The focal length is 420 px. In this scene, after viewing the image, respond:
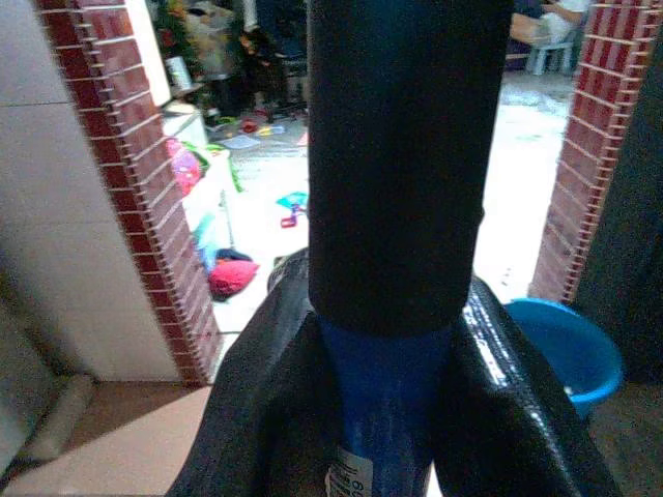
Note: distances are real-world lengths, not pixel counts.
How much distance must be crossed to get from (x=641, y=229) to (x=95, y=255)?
1.098 m

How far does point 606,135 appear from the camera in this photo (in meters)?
0.749

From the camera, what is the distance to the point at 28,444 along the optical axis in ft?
3.036

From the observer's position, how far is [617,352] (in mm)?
787

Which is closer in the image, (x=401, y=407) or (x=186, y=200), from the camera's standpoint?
(x=401, y=407)

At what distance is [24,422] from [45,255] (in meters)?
0.362

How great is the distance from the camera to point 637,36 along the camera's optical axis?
0.667 meters

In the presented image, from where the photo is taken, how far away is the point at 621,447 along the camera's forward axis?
2.863 feet

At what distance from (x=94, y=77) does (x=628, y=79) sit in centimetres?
87.0

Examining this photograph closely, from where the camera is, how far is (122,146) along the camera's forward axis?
75.7cm

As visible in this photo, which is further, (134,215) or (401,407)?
(134,215)

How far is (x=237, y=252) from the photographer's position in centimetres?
153.4

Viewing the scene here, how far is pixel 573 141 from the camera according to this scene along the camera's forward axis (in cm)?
85.8

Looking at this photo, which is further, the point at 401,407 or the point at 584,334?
the point at 584,334

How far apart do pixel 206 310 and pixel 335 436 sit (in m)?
1.101

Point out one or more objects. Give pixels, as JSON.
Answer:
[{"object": "black top grip", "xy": [393, 156]}]

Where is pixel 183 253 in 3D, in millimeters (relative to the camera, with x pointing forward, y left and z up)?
(985, 346, -23)

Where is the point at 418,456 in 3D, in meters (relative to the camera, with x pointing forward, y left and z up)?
(0.071, -0.014, -0.036)
